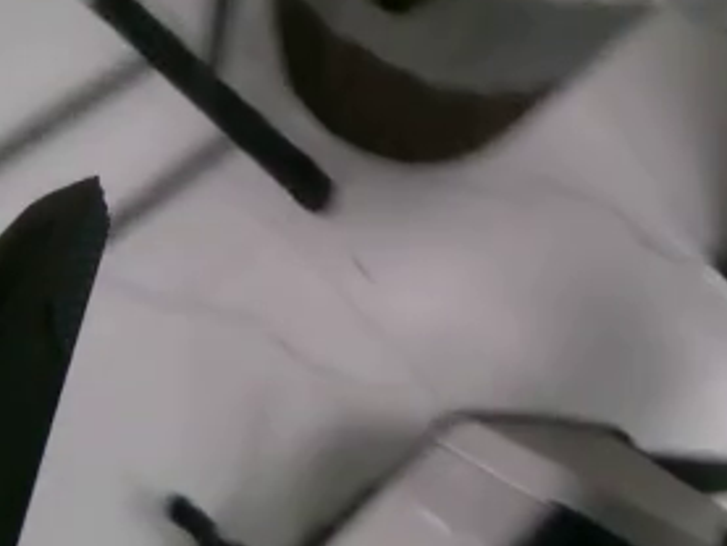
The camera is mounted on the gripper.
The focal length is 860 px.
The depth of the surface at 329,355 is 93.4 centimetres.
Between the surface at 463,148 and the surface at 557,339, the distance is 25.6 centimetres.
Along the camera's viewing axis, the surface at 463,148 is 98.3 centimetres out.
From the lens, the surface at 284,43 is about 101.5 centimetres away.
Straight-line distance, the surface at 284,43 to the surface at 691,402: 65.8 centimetres.
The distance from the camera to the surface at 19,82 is 96.9 centimetres.
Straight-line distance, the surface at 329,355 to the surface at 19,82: 47.8 centimetres.
